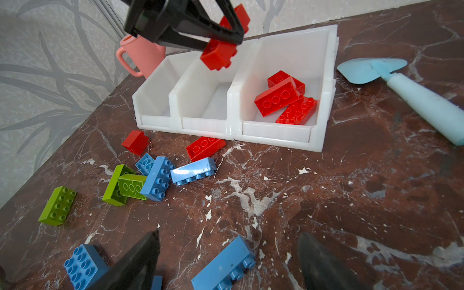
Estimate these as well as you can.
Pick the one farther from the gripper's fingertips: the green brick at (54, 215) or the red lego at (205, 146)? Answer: the green brick
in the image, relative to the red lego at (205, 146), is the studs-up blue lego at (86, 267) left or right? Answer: left
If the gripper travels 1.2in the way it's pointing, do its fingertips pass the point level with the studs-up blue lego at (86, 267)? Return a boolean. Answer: false
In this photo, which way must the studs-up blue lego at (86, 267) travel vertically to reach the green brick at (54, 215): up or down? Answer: up
